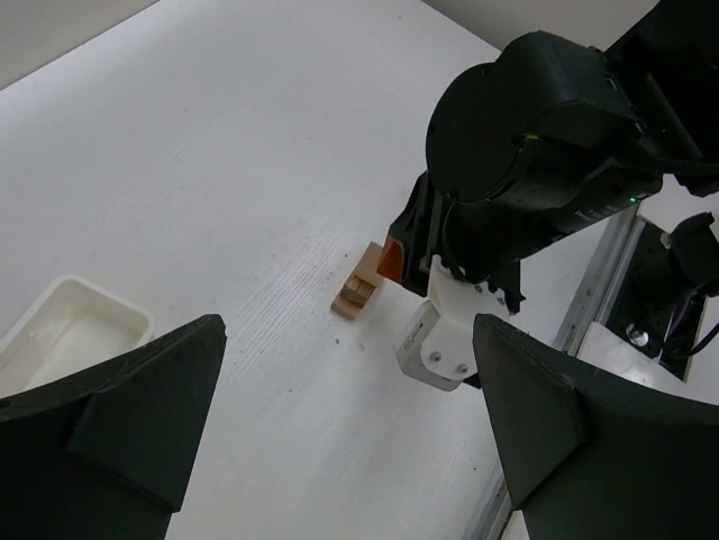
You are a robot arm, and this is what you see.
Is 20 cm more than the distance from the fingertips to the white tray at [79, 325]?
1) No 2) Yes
1

